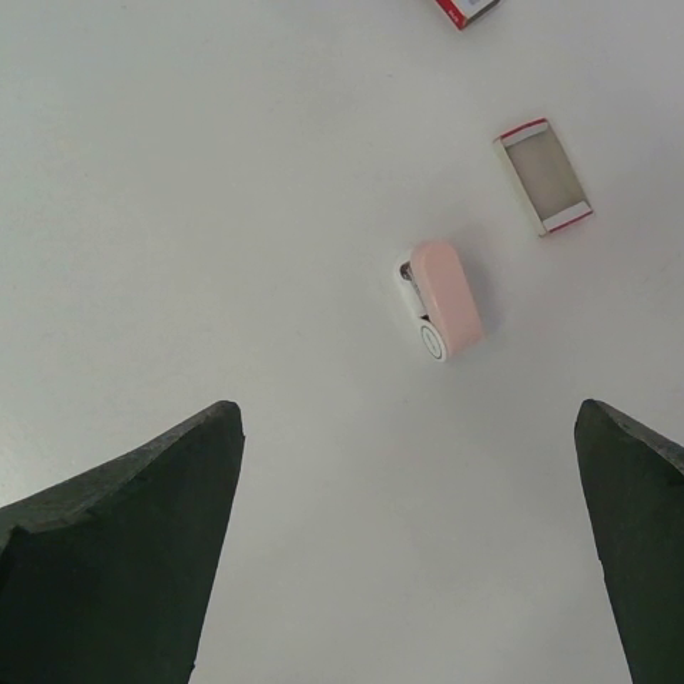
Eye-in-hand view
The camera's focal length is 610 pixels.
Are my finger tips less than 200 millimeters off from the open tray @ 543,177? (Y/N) N.
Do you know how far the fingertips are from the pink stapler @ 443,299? The pink stapler @ 443,299 is located 0.180 meters from the end effector's fingertips.
